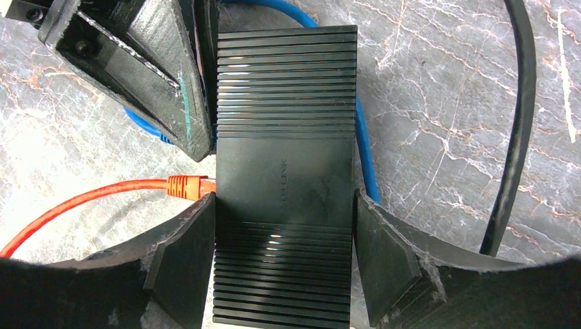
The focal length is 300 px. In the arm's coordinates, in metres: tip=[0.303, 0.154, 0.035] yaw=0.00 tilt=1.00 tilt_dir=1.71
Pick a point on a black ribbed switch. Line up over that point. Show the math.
Black ribbed switch: at (284, 164)
Going straight down, the gripper lands at: (285, 198)
Gap right in the picture ≈ 0.003 m
Gap up in the picture ≈ 0.016 m
Picture right, in the arm's axes = (cos(yaw), sin(yaw)) = (cos(0.00), sin(0.00)) = (1.000, 0.000)
Picture up, in the arm's axes = (-sin(yaw), cos(yaw)) = (0.000, 1.000)
Move = gap right × picture right + gap up × picture up = 0.003 × (1.000, 0.000) + 0.016 × (0.000, 1.000) = (0.003, 0.016) m
New position = tip + move = (0.303, 0.154) + (0.003, 0.016) = (0.306, 0.170) m
Distance to move = √(0.003² + 0.016²) = 0.016 m
Lined up before the move (within 0.02 m)? 0.016 < 0.02, so yes
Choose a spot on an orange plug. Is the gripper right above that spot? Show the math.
Orange plug: at (186, 186)
Going straight down, the gripper lands at: (285, 198)
Gap right in the picture ≈ -0.053 m
Gap up in the picture ≈ 0.007 m
Picture right, in the arm's axes = (cos(yaw), sin(yaw)) = (cos(0.00), sin(0.00)) = (1.000, 0.000)
Picture up, in the arm's axes = (-sin(yaw), cos(yaw)) = (0.000, 1.000)
Move = gap right × picture right + gap up × picture up = -0.053 × (1.000, 0.000) + 0.007 × (0.000, 1.000) = (-0.053, 0.007) m
New position = tip + move = (0.303, 0.154) + (-0.053, 0.007) = (0.250, 0.161) m
Distance to move = √((-0.053)² + 0.007²) = 0.053 m
Lined up (within 0.02 m)? 0.053 ≥ 0.02, so no
